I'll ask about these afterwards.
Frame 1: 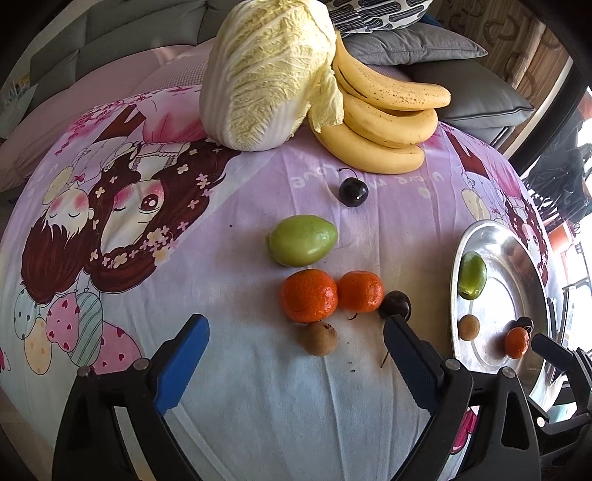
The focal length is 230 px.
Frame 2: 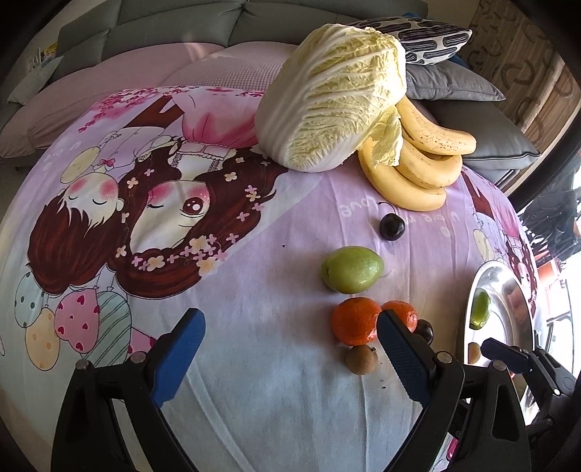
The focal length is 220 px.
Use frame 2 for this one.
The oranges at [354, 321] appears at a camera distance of 15 centimeters.
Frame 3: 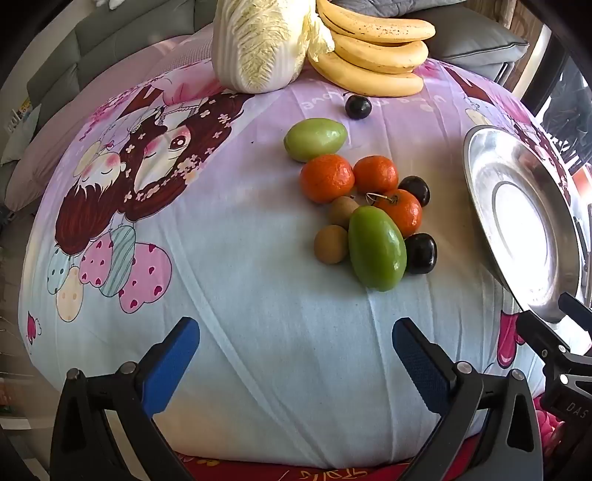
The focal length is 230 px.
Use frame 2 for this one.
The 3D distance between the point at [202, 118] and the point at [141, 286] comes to 24 centimeters.
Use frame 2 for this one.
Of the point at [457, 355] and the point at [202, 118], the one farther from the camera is the point at [202, 118].
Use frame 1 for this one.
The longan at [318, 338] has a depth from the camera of 14 centimeters.
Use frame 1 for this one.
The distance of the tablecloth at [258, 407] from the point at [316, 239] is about 13 centimeters.
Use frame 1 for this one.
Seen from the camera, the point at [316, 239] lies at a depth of 16 centimeters.
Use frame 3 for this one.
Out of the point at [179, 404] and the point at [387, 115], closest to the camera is the point at [179, 404].
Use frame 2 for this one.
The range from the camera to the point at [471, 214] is 29 centimeters.
